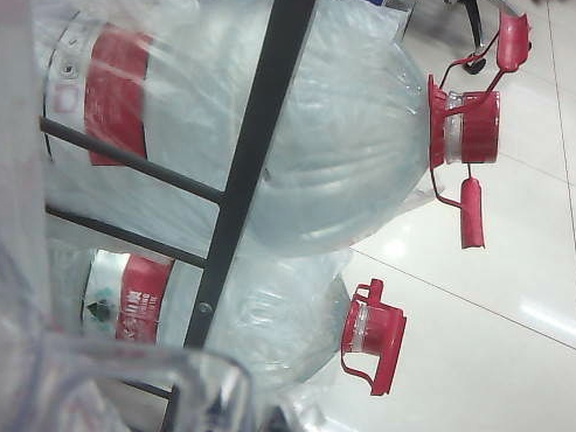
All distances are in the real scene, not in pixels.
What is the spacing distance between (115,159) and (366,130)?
0.20 m

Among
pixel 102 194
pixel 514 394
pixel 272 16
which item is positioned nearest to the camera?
pixel 272 16

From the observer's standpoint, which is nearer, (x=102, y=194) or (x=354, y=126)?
(x=354, y=126)

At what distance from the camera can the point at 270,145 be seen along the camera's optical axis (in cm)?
32.6

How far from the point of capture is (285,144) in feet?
1.33

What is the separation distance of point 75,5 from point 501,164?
132.2 centimetres

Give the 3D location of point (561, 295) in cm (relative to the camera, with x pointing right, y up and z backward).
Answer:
(62.2, -18.2, -119.7)

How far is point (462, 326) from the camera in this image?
1.07 meters

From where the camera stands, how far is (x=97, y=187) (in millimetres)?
479

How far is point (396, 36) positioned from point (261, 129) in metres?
0.19

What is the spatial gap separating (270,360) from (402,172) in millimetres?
307

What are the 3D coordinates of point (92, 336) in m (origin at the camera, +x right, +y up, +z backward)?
(-0.246, -0.153, -0.682)

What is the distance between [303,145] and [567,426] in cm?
88.4

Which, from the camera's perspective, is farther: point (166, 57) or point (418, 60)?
point (418, 60)

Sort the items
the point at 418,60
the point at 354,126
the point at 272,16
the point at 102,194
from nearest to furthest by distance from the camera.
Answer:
the point at 272,16 → the point at 354,126 → the point at 102,194 → the point at 418,60

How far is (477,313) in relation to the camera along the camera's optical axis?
3.612ft

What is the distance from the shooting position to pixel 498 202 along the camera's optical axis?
4.450 feet

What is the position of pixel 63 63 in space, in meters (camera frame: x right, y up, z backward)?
(-0.195, 0.133, -0.469)

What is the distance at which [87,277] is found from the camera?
2.193 feet

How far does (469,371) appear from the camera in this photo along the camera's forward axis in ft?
3.29

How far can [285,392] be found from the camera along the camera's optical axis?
0.67 m

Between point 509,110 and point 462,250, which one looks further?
point 509,110

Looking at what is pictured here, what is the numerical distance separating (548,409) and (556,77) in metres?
1.38
